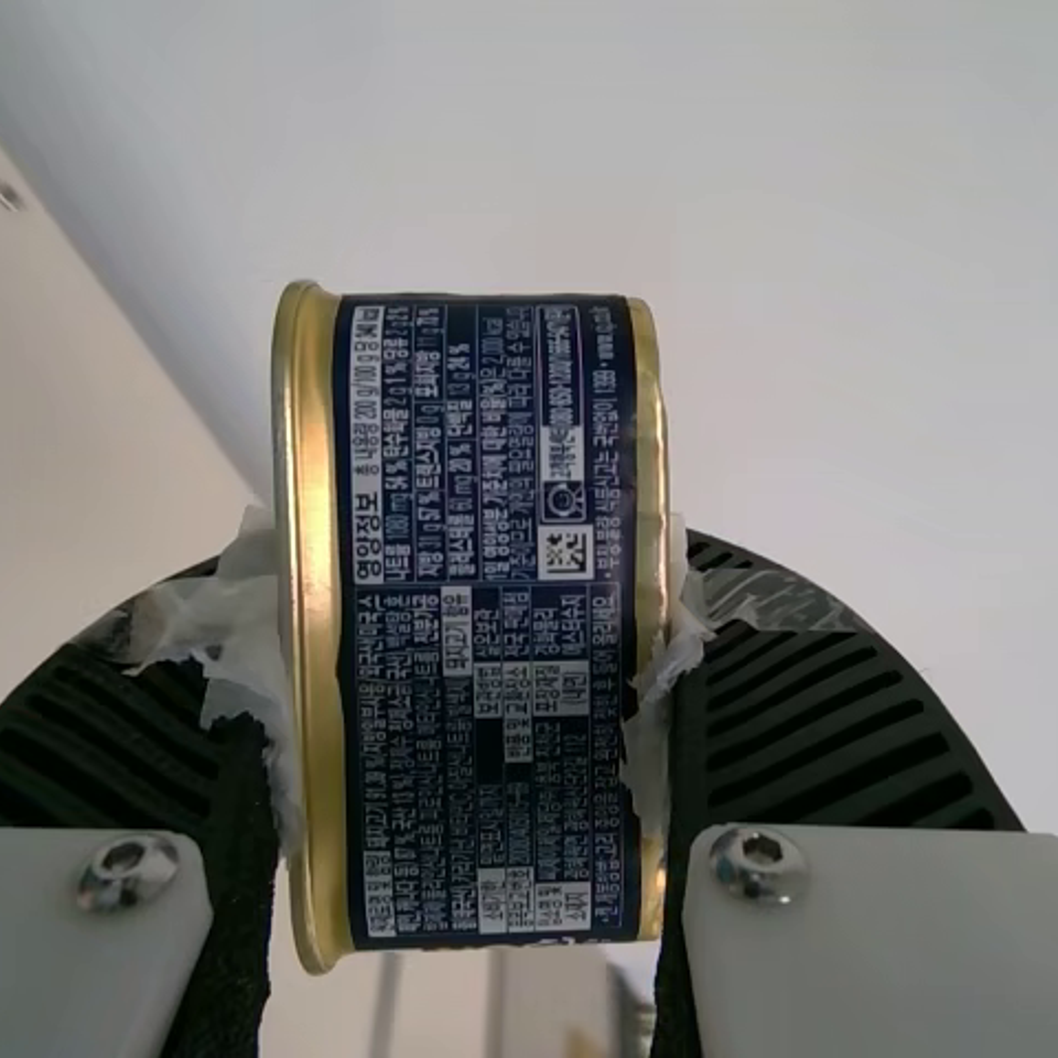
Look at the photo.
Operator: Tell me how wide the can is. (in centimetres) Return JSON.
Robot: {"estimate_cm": 4}
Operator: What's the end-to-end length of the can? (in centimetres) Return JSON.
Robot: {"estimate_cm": 8}
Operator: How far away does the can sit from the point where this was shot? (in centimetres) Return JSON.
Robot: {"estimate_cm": 10}
